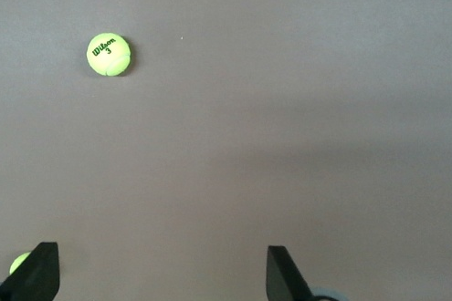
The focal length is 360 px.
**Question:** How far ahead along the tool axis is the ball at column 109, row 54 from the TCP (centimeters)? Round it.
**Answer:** 40 centimeters.

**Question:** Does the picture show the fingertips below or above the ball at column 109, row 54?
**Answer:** Below.

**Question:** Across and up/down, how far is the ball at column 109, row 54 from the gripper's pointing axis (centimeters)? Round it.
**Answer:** 11 centimeters to the left, 15 centimeters up.

